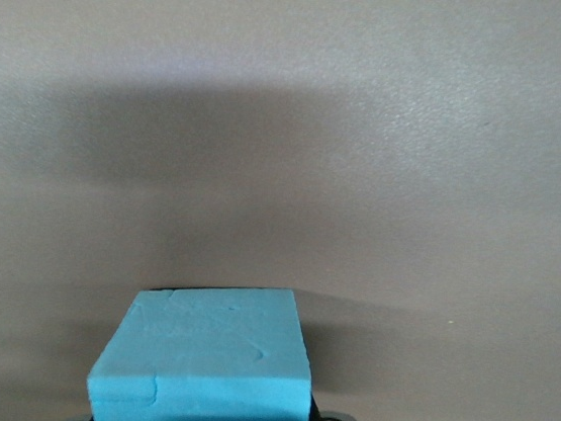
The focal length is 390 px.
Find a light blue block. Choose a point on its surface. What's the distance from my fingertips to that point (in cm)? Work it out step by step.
Where the fingertips would meet: at (214, 387), depth ≈ 16.4 cm
Light blue block: at (200, 382), depth ≈ 10.6 cm
Ahead = object depth − fingertip depth = 10.6 − 16.4 = -5.8 cm
Right of the fingertips ≈ 0.0 cm
Down from the fingertips ≈ -2.3 cm
Straight-line distance = √(ahead² + right² + down²) = √((-5.8)² + 0.0² + (-2.3)²) = 6.2 cm
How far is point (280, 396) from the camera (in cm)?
10.6
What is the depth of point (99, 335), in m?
0.173
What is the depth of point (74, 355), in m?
0.178
